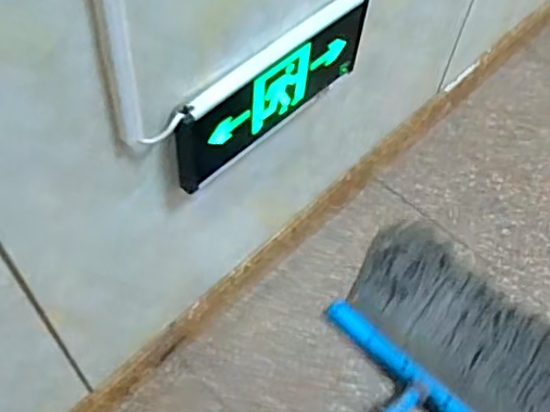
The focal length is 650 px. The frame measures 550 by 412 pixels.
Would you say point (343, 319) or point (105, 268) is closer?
point (105, 268)

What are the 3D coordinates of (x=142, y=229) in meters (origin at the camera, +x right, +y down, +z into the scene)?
(-0.178, 0.031, 0.869)

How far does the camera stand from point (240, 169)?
93.9cm

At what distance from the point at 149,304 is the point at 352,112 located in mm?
492

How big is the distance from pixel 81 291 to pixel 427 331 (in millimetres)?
711

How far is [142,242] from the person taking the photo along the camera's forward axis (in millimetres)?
889

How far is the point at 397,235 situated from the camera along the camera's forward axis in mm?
1391

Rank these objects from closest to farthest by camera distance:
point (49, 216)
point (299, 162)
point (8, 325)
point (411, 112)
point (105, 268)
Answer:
point (49, 216) → point (8, 325) → point (105, 268) → point (299, 162) → point (411, 112)

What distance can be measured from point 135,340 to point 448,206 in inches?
30.28

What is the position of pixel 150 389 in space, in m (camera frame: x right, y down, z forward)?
(-0.235, 0.346, 1.201)

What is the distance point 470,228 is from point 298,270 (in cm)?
39.4

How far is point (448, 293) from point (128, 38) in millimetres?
920

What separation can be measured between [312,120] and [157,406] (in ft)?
1.950

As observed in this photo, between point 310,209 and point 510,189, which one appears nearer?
point 310,209

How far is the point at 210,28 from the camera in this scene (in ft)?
2.362

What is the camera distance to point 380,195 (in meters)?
1.471

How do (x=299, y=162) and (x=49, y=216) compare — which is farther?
(x=299, y=162)

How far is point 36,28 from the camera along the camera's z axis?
0.531m

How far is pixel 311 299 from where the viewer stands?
4.292 ft

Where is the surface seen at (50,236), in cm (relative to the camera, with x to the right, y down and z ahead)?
(-24.7, 3.4, 70.5)

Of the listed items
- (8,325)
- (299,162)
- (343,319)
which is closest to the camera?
(8,325)

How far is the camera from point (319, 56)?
88.7 cm

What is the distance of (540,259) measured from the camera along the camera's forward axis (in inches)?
55.08
